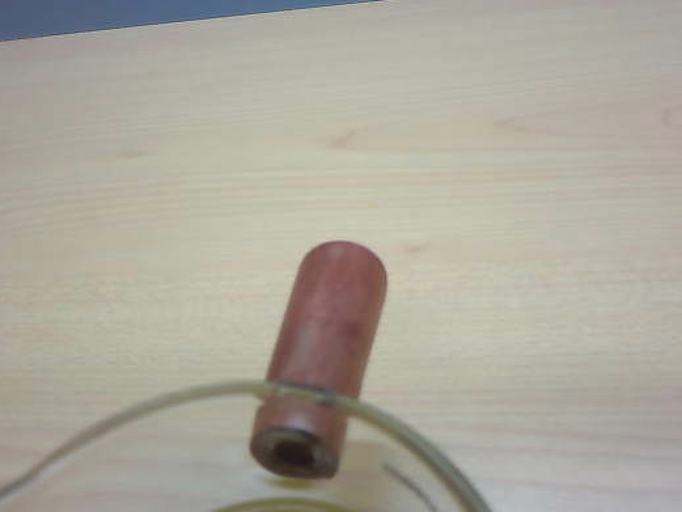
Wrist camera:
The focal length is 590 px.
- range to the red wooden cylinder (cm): 10
